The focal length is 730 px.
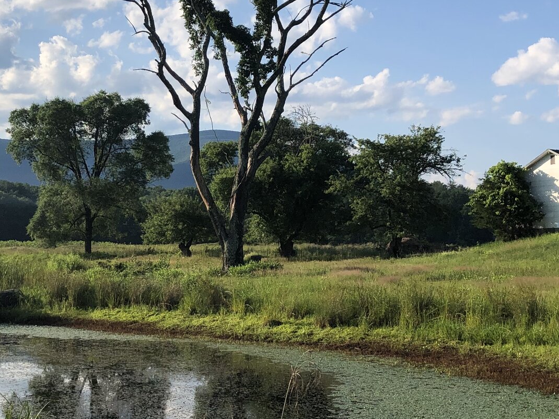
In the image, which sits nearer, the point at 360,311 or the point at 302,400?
the point at 302,400

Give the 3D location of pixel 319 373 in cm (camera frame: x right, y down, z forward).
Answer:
(50, 214, 966)

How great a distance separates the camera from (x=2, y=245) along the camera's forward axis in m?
40.0

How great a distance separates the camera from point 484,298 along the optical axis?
1192 cm

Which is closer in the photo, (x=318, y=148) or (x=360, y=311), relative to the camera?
(x=360, y=311)

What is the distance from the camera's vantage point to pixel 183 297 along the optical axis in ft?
48.8

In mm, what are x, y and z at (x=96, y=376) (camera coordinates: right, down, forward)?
(-2372, 2166, 9230)

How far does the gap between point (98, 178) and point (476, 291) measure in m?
26.7

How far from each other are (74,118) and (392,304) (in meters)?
26.5

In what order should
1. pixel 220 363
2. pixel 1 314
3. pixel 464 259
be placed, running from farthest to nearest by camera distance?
pixel 464 259 → pixel 1 314 → pixel 220 363

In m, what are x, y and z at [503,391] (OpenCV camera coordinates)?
(2.53, 2.09, 8.79)

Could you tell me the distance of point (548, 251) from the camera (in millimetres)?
25648

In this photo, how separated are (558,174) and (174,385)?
104ft

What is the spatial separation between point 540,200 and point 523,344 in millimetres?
28507

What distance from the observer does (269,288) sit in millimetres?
14272

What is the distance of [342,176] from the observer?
34.1m

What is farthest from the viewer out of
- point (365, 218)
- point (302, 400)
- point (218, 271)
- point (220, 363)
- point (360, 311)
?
point (365, 218)

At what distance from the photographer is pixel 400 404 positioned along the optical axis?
8.05 meters

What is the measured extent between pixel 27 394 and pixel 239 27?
1597 cm

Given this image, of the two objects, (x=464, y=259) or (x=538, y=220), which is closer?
(x=464, y=259)

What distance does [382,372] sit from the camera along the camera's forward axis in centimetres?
982

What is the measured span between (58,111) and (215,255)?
1150 centimetres

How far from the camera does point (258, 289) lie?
1438 centimetres
